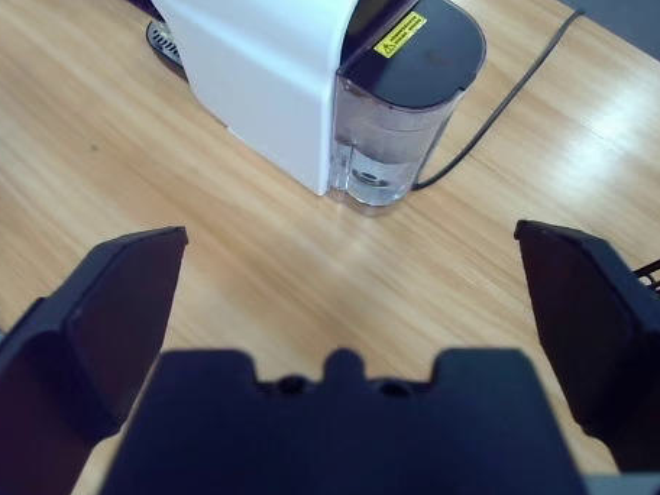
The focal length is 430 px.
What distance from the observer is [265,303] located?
15.21 inches

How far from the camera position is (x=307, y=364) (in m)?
0.369

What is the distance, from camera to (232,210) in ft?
1.372

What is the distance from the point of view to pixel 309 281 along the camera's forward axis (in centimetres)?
39.6

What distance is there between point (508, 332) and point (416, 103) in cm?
23.3

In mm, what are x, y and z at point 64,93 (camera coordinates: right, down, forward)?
(-275, -160, 458)

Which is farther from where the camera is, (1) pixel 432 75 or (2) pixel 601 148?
(2) pixel 601 148

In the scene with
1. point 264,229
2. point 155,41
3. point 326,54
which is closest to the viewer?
point 326,54

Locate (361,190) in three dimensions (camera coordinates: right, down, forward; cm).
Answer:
(2.8, -5.1, 38.4)

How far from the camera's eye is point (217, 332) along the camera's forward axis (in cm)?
37.6

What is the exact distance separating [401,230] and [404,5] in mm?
195

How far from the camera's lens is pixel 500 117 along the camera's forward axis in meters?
0.471

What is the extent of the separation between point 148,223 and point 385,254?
0.224 m

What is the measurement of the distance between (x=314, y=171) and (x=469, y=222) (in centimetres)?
16.3

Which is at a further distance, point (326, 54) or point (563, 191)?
point (563, 191)

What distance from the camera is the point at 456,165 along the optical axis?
0.447m

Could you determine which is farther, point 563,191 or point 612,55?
point 612,55

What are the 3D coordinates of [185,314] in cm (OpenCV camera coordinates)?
(-12.5, 5.9, 38.0)

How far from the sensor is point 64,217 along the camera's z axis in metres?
0.408

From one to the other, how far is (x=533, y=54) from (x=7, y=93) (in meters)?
0.583

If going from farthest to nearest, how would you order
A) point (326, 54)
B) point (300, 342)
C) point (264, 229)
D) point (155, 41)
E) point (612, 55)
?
1. point (612, 55)
2. point (155, 41)
3. point (264, 229)
4. point (300, 342)
5. point (326, 54)

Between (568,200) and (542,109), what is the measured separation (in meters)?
0.115

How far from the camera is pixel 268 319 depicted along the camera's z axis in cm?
38.1
